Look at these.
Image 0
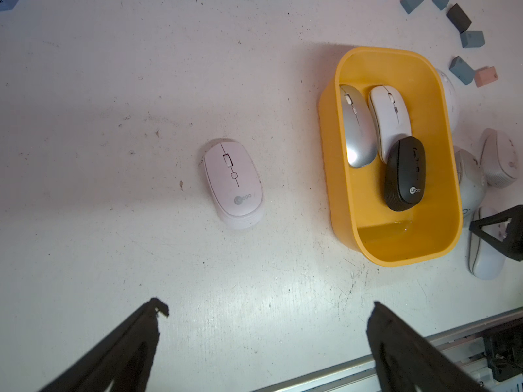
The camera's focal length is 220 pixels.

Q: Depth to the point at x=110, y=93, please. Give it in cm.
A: 24.9 cm.
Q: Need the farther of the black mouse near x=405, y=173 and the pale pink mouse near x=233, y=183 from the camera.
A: The black mouse.
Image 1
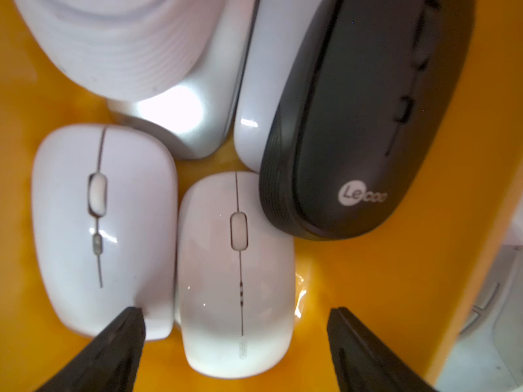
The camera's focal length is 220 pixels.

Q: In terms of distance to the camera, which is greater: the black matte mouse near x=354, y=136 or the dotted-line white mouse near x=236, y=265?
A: The dotted-line white mouse.
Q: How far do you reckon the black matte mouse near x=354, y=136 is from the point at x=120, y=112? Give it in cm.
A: 9.4 cm.
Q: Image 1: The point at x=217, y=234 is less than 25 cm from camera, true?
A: Yes.
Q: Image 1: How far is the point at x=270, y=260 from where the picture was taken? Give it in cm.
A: 10.5 cm.
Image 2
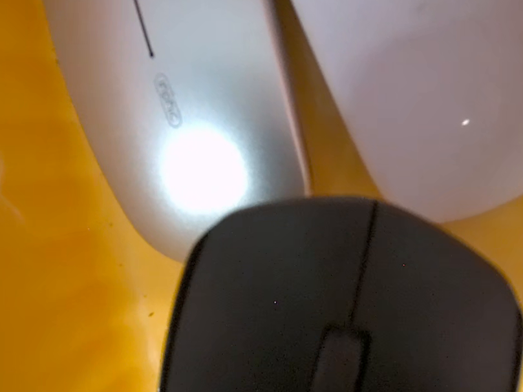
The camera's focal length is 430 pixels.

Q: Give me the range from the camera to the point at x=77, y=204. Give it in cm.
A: 14.0 cm.
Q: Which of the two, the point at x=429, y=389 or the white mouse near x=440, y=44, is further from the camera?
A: The white mouse near x=440, y=44.
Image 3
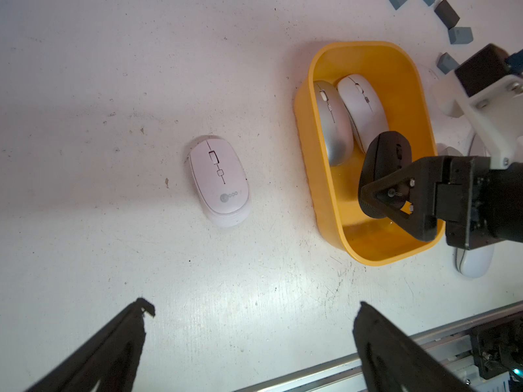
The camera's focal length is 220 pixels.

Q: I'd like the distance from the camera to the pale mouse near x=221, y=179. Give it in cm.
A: 24.2 cm.
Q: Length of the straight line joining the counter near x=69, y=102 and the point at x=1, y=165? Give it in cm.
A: 8.8 cm.
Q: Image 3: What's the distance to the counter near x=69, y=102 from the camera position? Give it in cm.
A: 22.5 cm.
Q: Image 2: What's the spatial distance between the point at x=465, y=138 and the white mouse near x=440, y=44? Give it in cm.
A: 2.1 cm.
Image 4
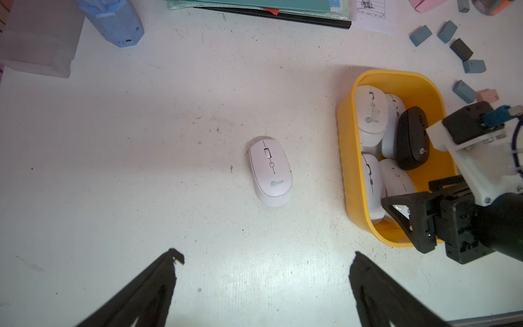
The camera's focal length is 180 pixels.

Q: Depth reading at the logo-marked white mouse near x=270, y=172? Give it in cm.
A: 27.0 cm.
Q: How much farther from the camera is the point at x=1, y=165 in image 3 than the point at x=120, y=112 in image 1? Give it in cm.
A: 11.3 cm.
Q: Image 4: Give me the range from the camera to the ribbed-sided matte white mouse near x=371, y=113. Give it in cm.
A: 28.1 cm.
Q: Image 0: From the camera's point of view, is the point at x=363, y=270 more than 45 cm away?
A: No.
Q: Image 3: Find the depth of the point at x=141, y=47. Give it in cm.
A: 25.2 cm.
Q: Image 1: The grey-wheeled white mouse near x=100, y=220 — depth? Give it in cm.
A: 8.5 cm.
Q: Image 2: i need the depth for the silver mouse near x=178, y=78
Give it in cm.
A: 11.2 cm.
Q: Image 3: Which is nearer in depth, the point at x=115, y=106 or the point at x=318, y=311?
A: The point at x=115, y=106.
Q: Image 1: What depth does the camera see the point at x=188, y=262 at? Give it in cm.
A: 9.9 cm.
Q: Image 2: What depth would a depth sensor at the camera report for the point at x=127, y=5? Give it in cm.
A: 11.3 cm.
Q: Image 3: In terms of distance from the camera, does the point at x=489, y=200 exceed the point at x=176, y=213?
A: No.
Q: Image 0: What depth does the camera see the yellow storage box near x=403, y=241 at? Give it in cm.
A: 30.4 cm.
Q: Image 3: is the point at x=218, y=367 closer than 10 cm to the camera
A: No.
